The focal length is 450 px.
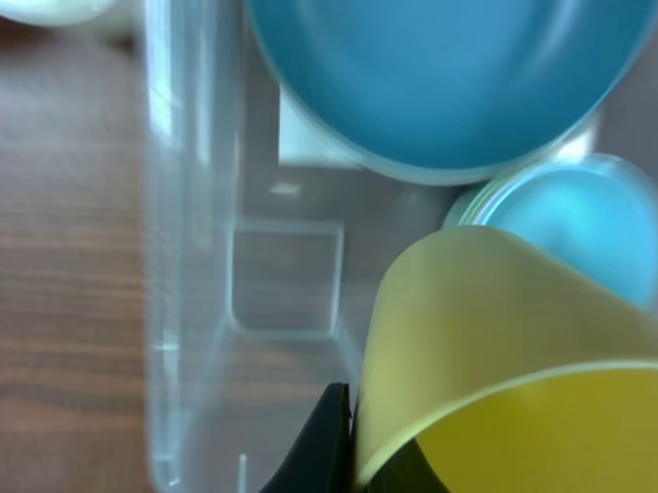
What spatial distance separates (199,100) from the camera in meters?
0.261

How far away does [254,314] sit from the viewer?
0.967 ft

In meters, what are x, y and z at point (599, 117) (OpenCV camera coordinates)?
(0.187, -0.090, 0.293)

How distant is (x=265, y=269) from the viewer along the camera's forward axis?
0.947 feet

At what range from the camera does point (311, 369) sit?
0.310 meters

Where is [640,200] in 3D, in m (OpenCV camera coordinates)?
(0.182, -0.027, 0.246)

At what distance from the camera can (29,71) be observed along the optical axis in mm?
248

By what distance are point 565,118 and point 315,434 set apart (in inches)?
9.12

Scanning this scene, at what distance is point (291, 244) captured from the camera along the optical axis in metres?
0.287

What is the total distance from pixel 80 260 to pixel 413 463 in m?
0.266

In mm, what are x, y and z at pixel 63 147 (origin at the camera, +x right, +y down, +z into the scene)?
(-147, -55, 258)

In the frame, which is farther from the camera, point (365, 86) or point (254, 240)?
point (254, 240)

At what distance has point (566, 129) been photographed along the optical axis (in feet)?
0.752

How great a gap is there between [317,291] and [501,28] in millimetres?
198

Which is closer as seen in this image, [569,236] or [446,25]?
[446,25]

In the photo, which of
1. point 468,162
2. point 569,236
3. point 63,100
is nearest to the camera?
point 468,162

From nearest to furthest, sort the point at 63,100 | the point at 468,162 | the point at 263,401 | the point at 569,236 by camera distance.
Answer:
the point at 468,162
the point at 63,100
the point at 569,236
the point at 263,401

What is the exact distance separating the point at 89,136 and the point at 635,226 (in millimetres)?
323

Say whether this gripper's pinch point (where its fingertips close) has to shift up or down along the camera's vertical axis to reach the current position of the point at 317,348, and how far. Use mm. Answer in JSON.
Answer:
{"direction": "down", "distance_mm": 36}

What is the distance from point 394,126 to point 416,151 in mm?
24

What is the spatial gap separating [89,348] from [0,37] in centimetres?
17.9

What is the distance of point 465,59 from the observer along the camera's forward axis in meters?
0.262

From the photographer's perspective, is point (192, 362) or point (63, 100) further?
point (192, 362)

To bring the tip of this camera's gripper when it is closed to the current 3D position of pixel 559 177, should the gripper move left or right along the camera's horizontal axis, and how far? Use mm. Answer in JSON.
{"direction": "right", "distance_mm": 125}

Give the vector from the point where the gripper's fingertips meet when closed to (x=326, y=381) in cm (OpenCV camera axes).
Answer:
(-0.7, 6.1, 21.8)

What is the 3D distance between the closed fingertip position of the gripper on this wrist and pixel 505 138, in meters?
0.196

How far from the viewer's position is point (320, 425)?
73mm
